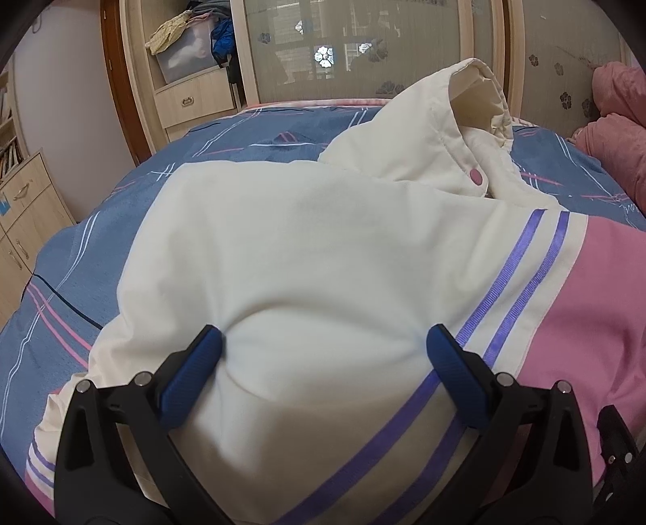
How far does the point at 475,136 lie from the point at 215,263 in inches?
13.58

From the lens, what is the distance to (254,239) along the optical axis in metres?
0.118

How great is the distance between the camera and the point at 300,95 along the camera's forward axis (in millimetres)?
764

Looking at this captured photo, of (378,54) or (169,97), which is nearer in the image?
(378,54)

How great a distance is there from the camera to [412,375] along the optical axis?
9.3 centimetres

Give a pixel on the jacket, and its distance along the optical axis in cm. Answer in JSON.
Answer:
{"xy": [323, 263], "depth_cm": 11.2}

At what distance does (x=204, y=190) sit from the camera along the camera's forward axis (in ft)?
0.432

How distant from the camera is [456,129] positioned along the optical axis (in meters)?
0.173

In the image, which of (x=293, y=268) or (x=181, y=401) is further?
(x=293, y=268)

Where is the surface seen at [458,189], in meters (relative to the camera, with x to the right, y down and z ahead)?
(0.115, -0.058, 0.182)

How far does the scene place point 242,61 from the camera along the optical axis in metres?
0.663

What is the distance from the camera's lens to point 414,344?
0.103 meters

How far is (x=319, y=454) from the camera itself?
0.242 feet

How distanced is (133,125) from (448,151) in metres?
2.208

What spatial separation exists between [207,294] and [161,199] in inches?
3.07

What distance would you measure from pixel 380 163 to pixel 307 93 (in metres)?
0.772

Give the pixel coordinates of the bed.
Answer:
[101,242]

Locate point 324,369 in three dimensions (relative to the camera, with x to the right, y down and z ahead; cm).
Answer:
(0.1, 4.6, 9.4)

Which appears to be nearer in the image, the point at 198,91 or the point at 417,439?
the point at 417,439
